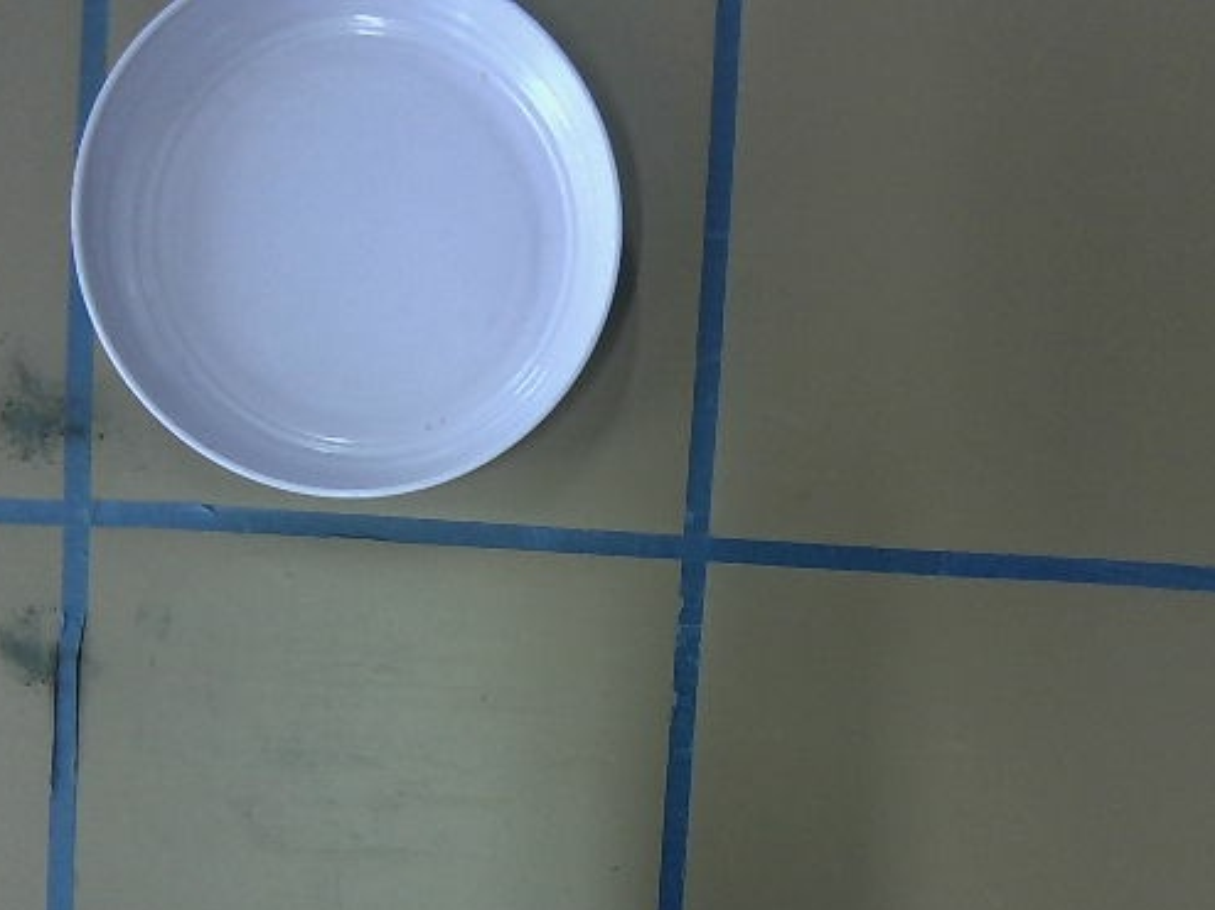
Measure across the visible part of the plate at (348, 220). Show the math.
Real size ≈ 19.5 cm
Edges: (75, 247), (618, 247)
Size in the image = 618 - 75 = 543 px
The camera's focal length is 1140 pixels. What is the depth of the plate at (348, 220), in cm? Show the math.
Distance = focal length * real size / size in the image = 1140 * 19.5 / 543 = 40.9 cm
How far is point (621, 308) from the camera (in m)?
0.44
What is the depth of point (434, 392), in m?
0.43
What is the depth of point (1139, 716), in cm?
45.4
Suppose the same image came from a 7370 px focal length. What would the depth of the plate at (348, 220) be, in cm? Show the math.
Distance = focal length * real size / size in the image = 7370 * 19.5 / 543 = 264.7 cm
